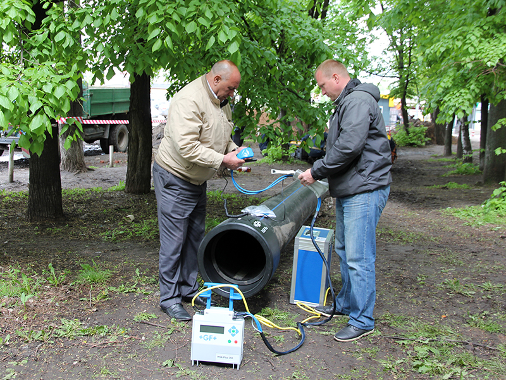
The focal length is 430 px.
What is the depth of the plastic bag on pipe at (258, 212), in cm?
377.5
